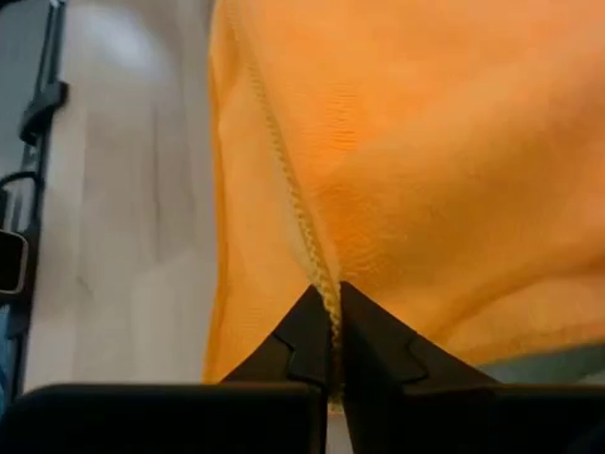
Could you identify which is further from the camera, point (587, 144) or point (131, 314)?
point (131, 314)

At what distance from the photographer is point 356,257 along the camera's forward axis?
0.429 feet

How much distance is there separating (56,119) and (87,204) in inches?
4.60

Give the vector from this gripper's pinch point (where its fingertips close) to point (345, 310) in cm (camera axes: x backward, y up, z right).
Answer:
(2.1, 0.1, 0.3)

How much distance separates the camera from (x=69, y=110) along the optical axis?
320 millimetres

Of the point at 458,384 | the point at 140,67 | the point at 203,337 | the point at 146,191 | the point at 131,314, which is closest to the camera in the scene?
the point at 458,384

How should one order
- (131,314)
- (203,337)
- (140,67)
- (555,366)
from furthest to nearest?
(140,67)
(131,314)
(203,337)
(555,366)

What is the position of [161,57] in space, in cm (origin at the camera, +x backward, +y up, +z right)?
(-27.9, 11.7, -9.8)

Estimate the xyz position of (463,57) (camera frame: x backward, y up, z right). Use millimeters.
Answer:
(-164, 67, 64)

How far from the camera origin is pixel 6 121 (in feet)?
1.236

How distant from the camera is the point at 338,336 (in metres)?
0.090

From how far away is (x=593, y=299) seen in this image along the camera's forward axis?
0.118 m

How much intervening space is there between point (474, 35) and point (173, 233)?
0.166 metres

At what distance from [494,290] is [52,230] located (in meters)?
0.273

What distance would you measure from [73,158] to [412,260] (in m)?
0.265

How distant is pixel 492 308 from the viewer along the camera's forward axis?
128 mm

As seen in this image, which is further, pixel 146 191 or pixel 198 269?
pixel 146 191

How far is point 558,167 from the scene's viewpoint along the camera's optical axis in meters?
0.128

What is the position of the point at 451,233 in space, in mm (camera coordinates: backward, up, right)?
(-131, -2, 47)

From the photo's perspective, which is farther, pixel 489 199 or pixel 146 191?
pixel 146 191

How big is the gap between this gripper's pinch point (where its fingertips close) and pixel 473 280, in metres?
0.051

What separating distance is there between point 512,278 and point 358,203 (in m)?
0.052

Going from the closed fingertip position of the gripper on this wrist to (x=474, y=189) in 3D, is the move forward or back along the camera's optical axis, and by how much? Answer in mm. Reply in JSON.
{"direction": "forward", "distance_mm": 21}

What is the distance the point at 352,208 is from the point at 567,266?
6.6cm

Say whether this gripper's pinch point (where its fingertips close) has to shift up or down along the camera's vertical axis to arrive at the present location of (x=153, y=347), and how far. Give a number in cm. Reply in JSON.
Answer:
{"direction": "down", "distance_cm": 3.9}

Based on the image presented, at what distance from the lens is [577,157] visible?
5.03 inches

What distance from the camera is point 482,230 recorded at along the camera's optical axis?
0.427 ft
